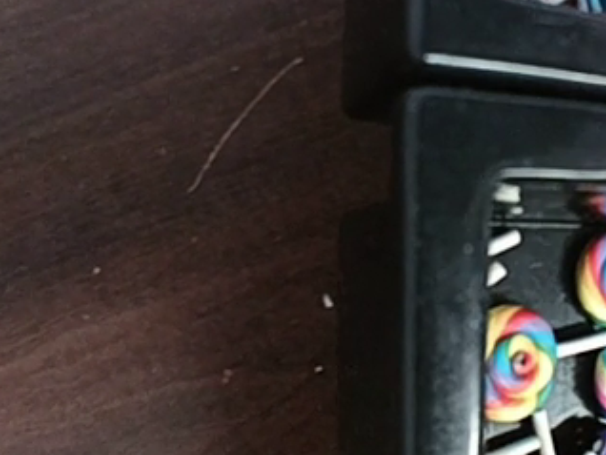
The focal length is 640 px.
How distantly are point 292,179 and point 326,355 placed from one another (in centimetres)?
5.6

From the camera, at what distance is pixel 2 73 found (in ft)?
0.596

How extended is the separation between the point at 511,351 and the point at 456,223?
0.083 metres

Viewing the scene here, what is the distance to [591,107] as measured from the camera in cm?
6.7

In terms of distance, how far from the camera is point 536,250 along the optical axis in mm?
145

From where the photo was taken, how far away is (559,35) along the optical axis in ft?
0.215

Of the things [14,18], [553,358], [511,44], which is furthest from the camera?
[14,18]

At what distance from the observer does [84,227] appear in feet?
0.612

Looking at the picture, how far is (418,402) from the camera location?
66 mm

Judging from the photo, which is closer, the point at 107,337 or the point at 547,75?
the point at 547,75

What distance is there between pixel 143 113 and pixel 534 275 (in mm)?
122

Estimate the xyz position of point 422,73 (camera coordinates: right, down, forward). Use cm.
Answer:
(1.2, -1.6, 6.5)

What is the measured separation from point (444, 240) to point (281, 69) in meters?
0.146

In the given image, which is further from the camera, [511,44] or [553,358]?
[553,358]

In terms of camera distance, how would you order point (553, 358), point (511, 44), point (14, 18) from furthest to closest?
point (14, 18) → point (553, 358) → point (511, 44)

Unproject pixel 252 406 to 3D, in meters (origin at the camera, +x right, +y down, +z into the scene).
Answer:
(-0.017, 0.055, 0.195)

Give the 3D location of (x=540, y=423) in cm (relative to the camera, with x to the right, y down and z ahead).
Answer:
(5.5, 4.8, 14.1)

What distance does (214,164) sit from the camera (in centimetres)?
19.5

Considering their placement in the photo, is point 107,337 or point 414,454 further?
point 107,337

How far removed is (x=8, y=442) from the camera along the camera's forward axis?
0.179m

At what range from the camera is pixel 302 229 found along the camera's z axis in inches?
7.88

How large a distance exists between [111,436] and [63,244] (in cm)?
5.9

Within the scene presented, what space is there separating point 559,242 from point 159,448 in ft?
0.432
